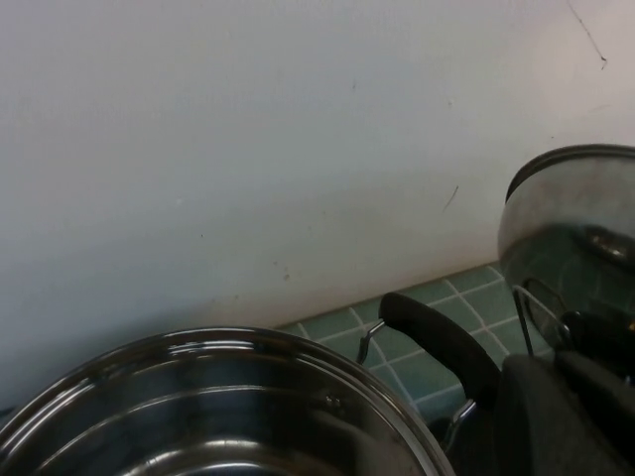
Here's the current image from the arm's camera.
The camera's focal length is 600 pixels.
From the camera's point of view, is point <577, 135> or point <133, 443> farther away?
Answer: Point <577, 135>
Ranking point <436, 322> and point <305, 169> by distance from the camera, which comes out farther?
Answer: Point <305, 169>
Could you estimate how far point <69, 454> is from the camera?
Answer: 34.6 cm
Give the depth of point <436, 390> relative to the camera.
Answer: 49.6 cm
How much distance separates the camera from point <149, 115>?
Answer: 34.1 cm
